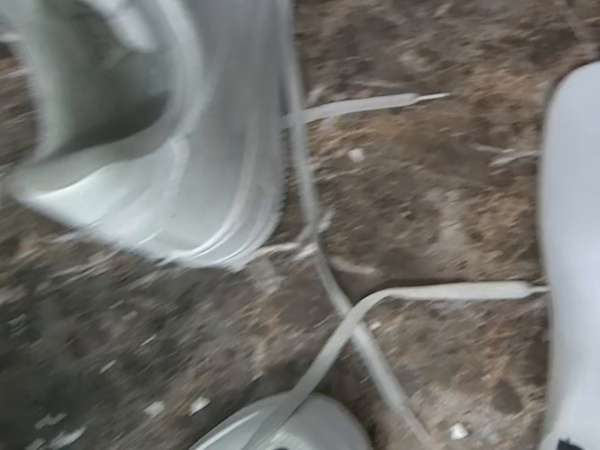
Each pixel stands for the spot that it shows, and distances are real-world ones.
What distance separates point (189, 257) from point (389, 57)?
16.1 centimetres

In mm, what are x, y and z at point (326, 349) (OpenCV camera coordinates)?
(18, 66, 271)

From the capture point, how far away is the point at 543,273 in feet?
0.76

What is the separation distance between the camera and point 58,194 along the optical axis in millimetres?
206

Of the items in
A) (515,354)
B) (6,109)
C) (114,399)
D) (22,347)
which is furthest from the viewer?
(6,109)

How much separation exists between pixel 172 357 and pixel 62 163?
0.463 feet

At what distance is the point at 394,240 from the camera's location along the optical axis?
0.27 meters

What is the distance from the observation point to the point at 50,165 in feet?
0.68

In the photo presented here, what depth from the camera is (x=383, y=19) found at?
0.971 ft

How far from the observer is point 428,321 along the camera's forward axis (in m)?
0.25

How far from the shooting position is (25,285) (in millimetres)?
360

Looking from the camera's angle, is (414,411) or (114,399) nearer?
(414,411)

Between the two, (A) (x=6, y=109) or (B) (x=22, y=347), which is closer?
(B) (x=22, y=347)

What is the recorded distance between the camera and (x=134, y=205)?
218 millimetres

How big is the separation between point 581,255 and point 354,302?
0.13 meters

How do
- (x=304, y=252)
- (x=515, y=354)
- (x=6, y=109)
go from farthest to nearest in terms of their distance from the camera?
(x=6, y=109) → (x=304, y=252) → (x=515, y=354)

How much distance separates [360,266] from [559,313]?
0.11 m

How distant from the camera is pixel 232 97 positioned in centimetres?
24.9

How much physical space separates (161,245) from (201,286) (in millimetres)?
64

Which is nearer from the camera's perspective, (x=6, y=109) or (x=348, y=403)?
(x=348, y=403)

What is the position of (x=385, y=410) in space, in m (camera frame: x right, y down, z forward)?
(0.048, 0.093, 0.251)

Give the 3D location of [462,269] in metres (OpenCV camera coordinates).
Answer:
(0.091, 0.024, 0.248)

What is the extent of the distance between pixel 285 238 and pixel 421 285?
8.8 centimetres
